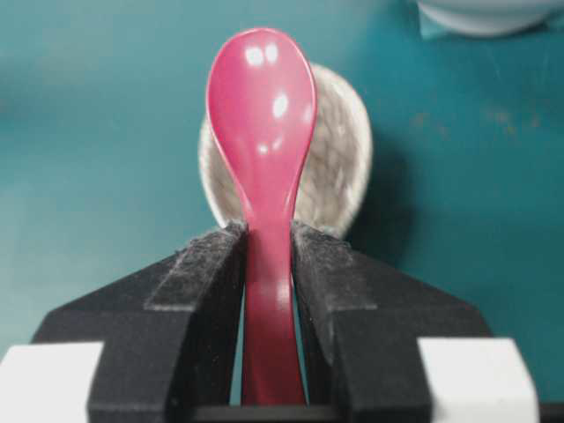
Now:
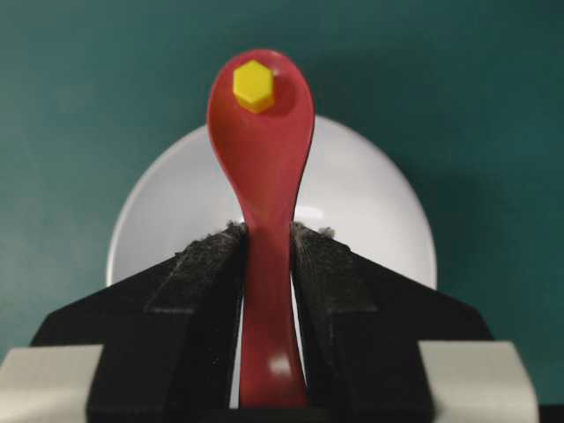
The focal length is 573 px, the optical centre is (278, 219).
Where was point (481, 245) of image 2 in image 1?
out of view
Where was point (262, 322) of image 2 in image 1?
moved
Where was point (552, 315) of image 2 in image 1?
out of view
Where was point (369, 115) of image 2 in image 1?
out of view
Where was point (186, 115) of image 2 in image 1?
out of view
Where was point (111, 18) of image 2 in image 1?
out of view
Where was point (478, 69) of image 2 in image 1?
out of view
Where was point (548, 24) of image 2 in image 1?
out of view
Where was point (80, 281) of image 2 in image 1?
out of view
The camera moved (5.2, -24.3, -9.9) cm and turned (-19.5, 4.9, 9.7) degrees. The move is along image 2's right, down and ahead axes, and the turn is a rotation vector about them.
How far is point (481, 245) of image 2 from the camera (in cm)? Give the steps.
Match in image 1: out of view, so can't triangulate
Depth by eye ≈ 31.4 cm
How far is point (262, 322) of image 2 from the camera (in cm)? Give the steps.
Match in image 1: it moved, so can't triangulate
Depth by eye ≈ 15.7 cm
